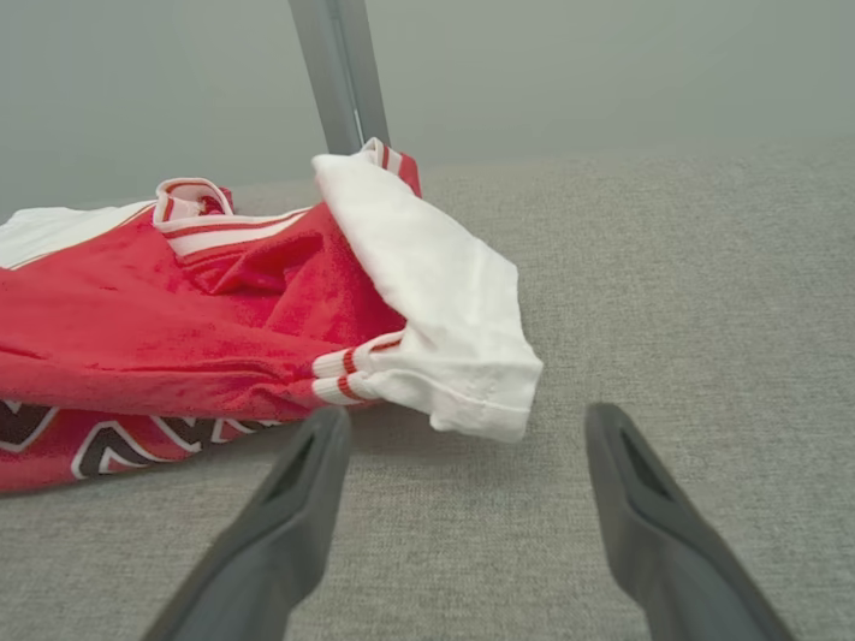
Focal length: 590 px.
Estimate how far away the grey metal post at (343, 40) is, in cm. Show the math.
Real span ≈ 7.1 cm
Opposite edges: (303, 51), (369, 34)
Span in the image = sqrt((369 - 303)^2 + (51 - 34)^2) = 68 px
Distance = focal length * real span / span in the image = 590 * 7.1 / 68 = 61.6 cm
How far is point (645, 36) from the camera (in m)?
0.586
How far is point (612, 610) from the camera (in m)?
0.148
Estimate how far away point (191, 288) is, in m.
0.255
